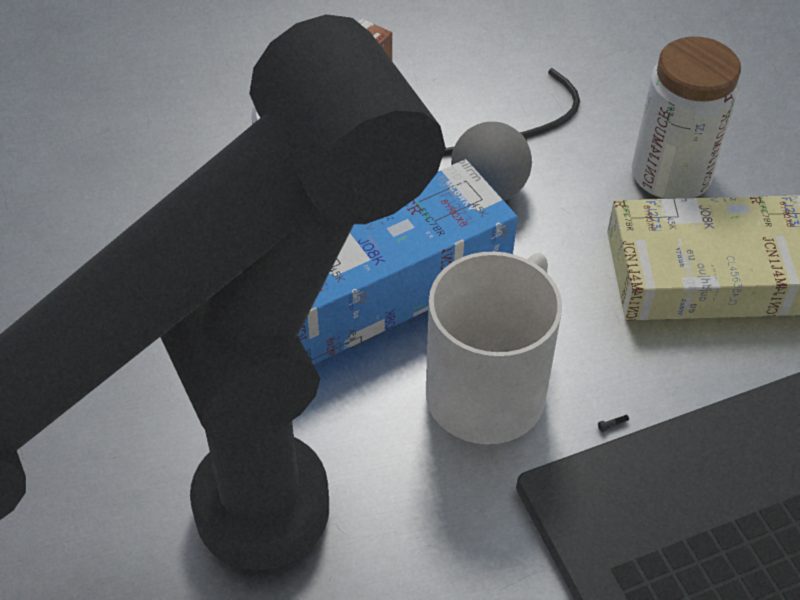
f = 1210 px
- the mug at (x=491, y=321) camera range: 895 millimetres
- range to the ball at (x=496, y=156): 964 millimetres
- distance from camera to the bolt at (x=612, y=422): 873 millimetres
